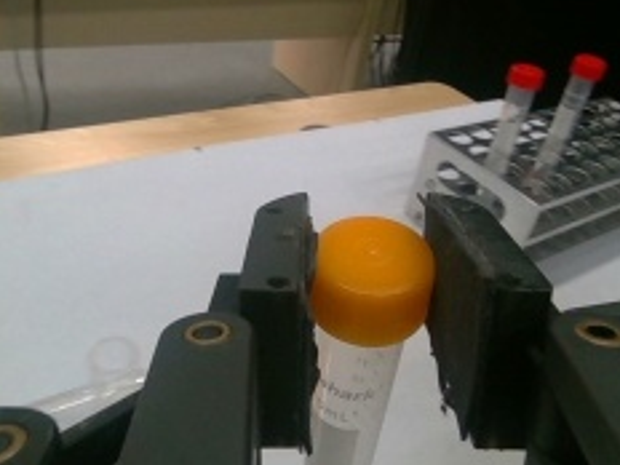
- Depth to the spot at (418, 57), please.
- approx. 1.563 meters
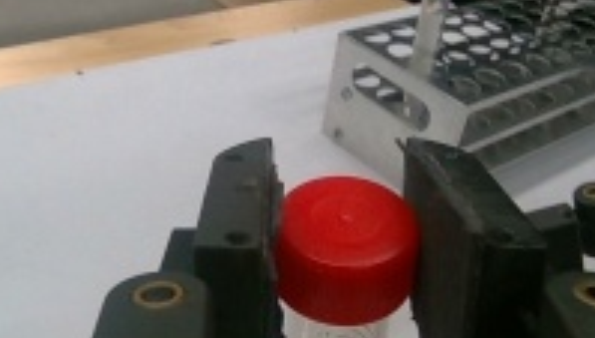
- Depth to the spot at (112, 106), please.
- approx. 0.441 meters
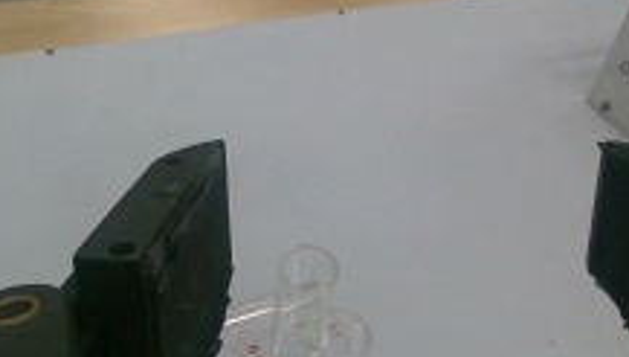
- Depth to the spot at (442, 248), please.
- approx. 0.307 meters
